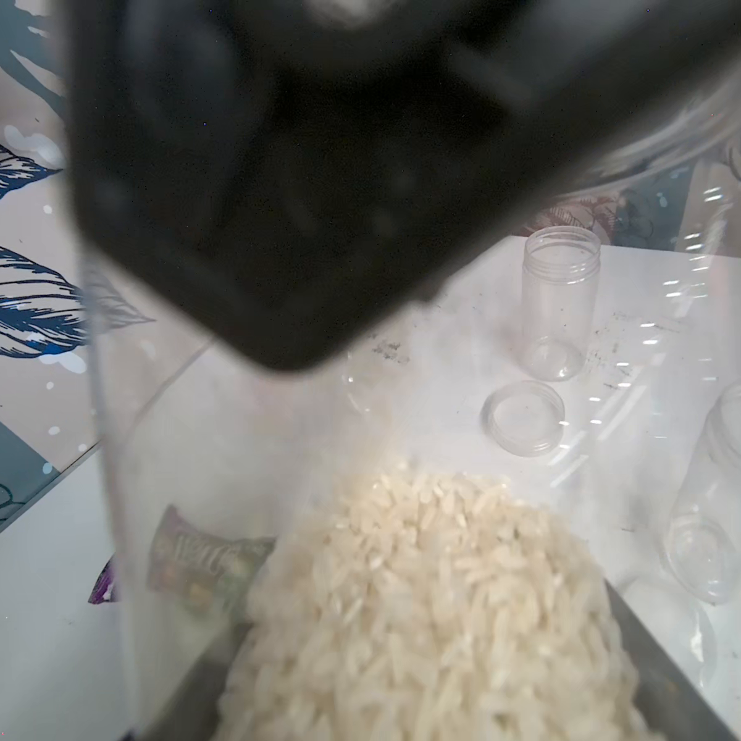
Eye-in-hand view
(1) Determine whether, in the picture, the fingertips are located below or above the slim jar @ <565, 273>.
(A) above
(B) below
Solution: B
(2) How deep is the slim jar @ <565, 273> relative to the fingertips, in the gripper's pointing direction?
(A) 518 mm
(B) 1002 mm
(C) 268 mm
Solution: C
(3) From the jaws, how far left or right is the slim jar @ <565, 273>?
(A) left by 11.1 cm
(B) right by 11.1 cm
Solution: B
